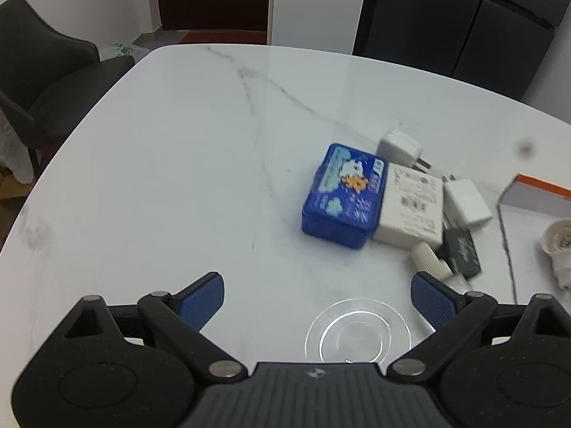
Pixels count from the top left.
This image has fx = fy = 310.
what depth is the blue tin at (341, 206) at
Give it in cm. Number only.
25.2
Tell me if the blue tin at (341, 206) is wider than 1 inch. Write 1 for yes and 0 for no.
1
